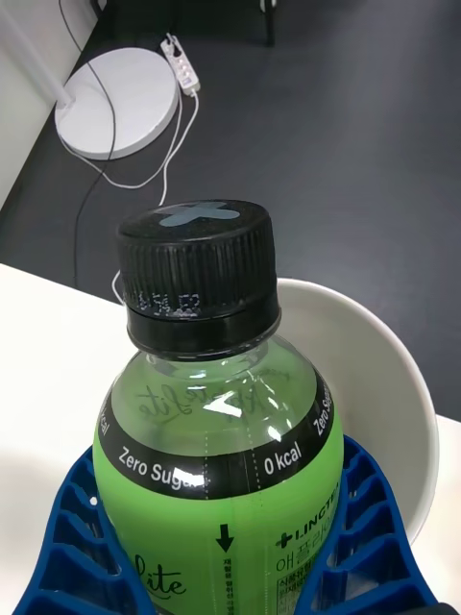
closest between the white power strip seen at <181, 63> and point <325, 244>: point <325, 244>
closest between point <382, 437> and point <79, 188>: point <382, 437>
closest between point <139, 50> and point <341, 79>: point <341, 79>
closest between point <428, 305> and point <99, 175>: point <428, 305>
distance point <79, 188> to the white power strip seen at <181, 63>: 0.70 m
